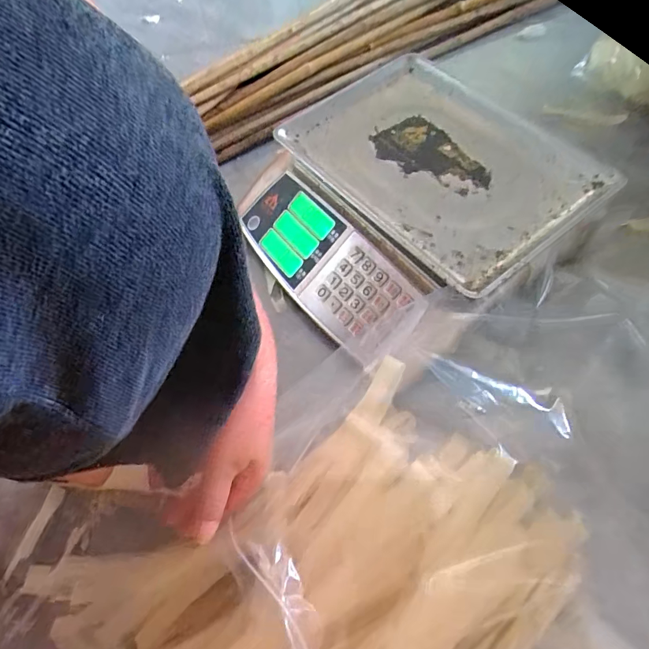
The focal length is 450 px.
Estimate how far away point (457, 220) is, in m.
0.50
